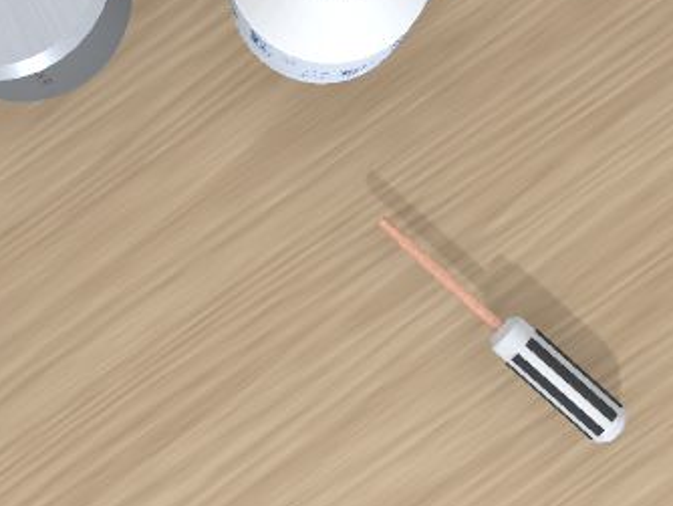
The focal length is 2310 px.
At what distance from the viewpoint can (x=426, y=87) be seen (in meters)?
0.80

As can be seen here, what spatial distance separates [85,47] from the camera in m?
0.71

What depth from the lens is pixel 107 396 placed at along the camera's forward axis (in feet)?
2.61

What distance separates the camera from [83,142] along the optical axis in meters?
0.80

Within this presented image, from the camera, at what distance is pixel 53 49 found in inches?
26.98

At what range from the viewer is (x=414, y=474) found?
0.80m

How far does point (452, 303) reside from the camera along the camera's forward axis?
79.9 centimetres

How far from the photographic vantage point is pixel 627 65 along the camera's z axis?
80.1 cm
